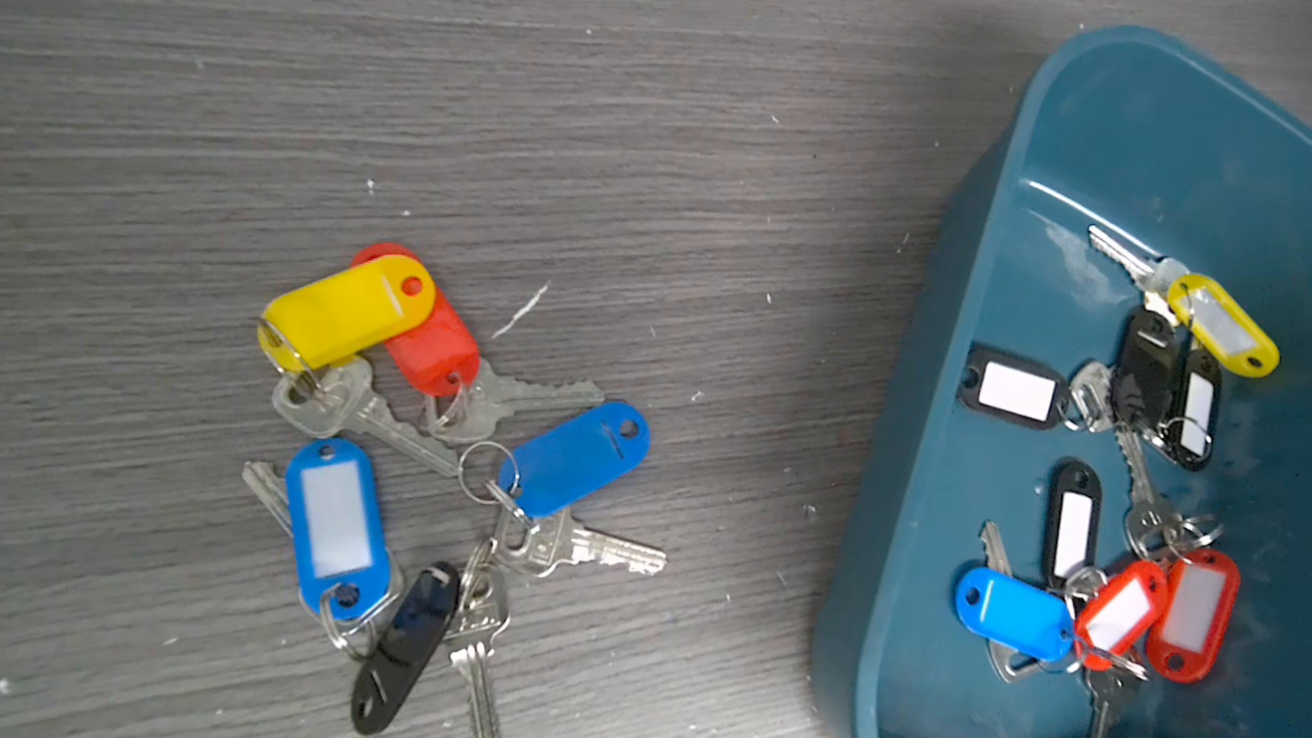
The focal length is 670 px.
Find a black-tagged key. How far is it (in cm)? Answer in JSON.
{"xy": [405, 646], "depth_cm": 18.3}
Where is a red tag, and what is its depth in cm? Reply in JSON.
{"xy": [1188, 634], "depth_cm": 24.6}
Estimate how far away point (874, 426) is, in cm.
24.1
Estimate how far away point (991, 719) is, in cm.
23.7
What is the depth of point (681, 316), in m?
0.228
